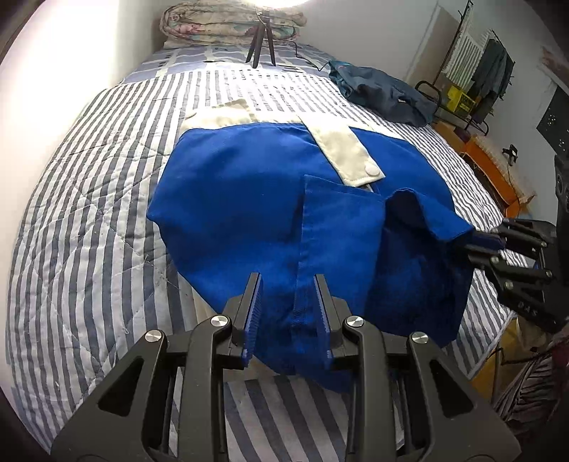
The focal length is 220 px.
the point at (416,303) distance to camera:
13 centimeters
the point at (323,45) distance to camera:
132 centimeters
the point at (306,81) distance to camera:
53 centimeters
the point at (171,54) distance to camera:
64 centimeters
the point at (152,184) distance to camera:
22 centimeters
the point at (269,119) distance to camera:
23 centimeters
